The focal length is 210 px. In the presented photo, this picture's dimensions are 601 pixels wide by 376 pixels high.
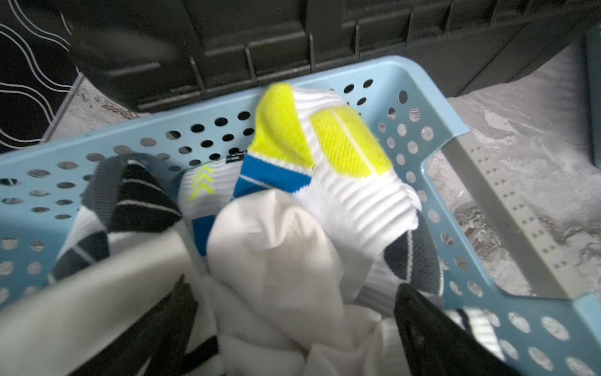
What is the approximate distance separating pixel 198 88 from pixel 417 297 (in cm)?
13.0

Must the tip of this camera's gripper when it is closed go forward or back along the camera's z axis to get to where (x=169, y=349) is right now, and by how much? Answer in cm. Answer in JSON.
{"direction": "back", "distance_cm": 1.8}

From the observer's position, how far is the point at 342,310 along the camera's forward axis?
0.090 meters

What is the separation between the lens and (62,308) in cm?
7.7

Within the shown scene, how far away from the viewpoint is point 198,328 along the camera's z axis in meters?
0.085

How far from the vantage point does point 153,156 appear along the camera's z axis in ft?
0.451

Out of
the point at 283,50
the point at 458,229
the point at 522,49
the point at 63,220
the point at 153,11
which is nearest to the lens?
the point at 153,11

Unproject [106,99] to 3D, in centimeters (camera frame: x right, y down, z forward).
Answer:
(-20.9, -8.2, 23.1)

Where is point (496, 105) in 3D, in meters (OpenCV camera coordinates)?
(0.224, -0.076, 0.233)

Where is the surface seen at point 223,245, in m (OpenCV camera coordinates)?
(-0.035, 0.030, 0.099)

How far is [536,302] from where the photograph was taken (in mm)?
97

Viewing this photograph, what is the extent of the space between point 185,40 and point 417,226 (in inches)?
5.26

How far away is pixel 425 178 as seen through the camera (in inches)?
5.58

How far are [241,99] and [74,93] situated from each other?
245mm

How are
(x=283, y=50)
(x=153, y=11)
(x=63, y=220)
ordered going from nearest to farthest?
(x=153, y=11) < (x=283, y=50) < (x=63, y=220)

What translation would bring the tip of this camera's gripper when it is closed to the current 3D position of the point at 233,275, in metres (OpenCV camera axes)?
(-0.028, -0.009, 0.001)

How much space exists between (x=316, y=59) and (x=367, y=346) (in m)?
0.131

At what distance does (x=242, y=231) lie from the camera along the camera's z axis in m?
0.102

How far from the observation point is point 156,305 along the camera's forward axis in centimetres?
8.0

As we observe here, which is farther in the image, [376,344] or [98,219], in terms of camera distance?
[98,219]

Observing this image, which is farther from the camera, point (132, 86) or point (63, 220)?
point (63, 220)

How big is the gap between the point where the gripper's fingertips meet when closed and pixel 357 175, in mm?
60

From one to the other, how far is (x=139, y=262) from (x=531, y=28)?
29.4cm

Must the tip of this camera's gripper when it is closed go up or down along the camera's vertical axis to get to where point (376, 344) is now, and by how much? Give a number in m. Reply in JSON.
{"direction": "down", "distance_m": 0.018}

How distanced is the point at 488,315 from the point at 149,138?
0.220 m

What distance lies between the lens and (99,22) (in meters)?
0.080

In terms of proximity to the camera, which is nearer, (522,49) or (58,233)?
(58,233)
